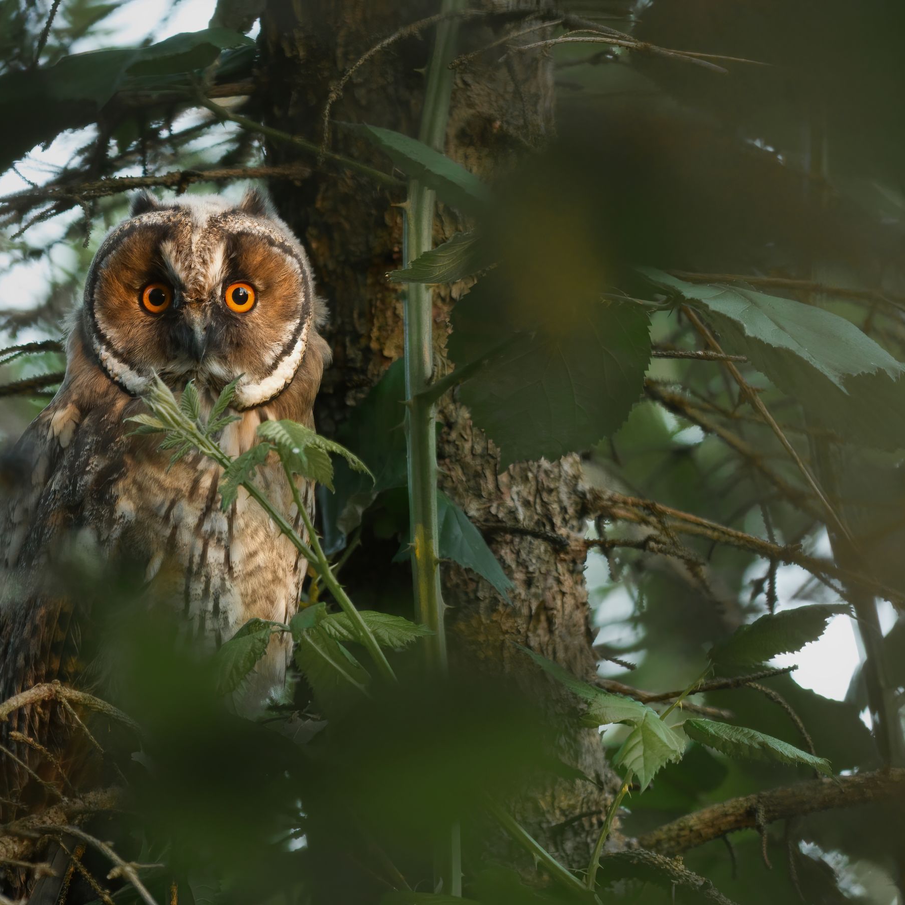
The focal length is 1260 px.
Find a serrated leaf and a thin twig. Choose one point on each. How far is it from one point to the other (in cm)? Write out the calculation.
Serrated leaf: at (818, 362), depth ~ 30.7 cm
Thin twig: at (768, 421), depth ~ 44.3 cm
Difference across the image ~ 3.0 cm
Depth difference = 44.3 - 30.7 = 13.6 cm
Distance = sqrt(difference across the image**2 + depth difference**2) = sqrt(3.0**2 + 13.6**2) = 13.9 cm
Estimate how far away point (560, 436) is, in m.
0.357
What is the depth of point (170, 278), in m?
0.552
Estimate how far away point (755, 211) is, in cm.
25.9
